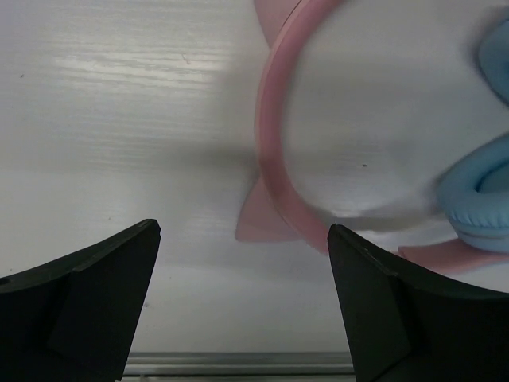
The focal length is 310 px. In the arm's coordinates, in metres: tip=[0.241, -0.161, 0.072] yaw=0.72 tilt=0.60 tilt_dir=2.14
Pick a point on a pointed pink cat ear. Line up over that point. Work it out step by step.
Pointed pink cat ear: at (260, 223)
Spot straight below the gripper: (236, 192)
Gap right in the image: about 0.016 m
Gap up in the image: about -0.022 m
Image right, in the arm's axes = (cos(yaw), sin(yaw)) = (cos(0.72), sin(0.72)) = (0.752, 0.659)
Image up, in the arm's axes = (-sin(yaw), cos(yaw)) = (-0.659, 0.752)
Move = gap right * image right + gap up * image up = 0.016 * (0.752, 0.659) + (-0.022) * (-0.659, 0.752) = (0.027, -0.006) m
New position = tip + move = (0.241, -0.161) + (0.027, -0.006) = (0.268, -0.167) m
Distance to move = sqrt(0.027^2 + (-0.006)^2) = 0.028 m
Lined up before moving (within 0.02 m)? 0.028 >= 0.02, so no
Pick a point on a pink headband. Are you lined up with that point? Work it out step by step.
Pink headband: at (274, 215)
Spot straight below the gripper: (236, 192)
Gap right in the image: about 0.026 m
Gap up in the image: about -0.017 m
Image right, in the arm's axes = (cos(yaw), sin(yaw)) = (cos(0.72), sin(0.72)) = (0.752, 0.659)
Image up, in the arm's axes = (-sin(yaw), cos(yaw)) = (-0.659, 0.752)
Move = gap right * image right + gap up * image up = 0.026 * (0.752, 0.659) + (-0.017) * (-0.659, 0.752) = (0.031, 0.004) m
New position = tip + move = (0.241, -0.161) + (0.031, 0.004) = (0.272, -0.157) m
Distance to move = sqrt(0.031^2 + 0.004^2) = 0.031 m
Lined up (within 0.02 m)? 0.031 >= 0.02, so no
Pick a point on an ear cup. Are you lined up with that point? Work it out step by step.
Ear cup: at (472, 194)
Spot straight below the gripper: (236, 192)
Gap right in the image: about 0.128 m
Gap up in the image: about 0.010 m
Image right, in the arm's axes = (cos(yaw), sin(yaw)) = (cos(0.72), sin(0.72)) = (0.752, 0.659)
Image up, in the arm's axes = (-sin(yaw), cos(yaw)) = (-0.659, 0.752)
Move = gap right * image right + gap up * image up = 0.128 * (0.752, 0.659) + 0.010 * (-0.659, 0.752) = (0.090, 0.092) m
New position = tip + move = (0.241, -0.161) + (0.090, 0.092) = (0.331, -0.069) m
Distance to move = sqrt(0.090^2 + 0.092^2) = 0.129 m
Lined up (within 0.02 m)? 0.129 >= 0.02, so no
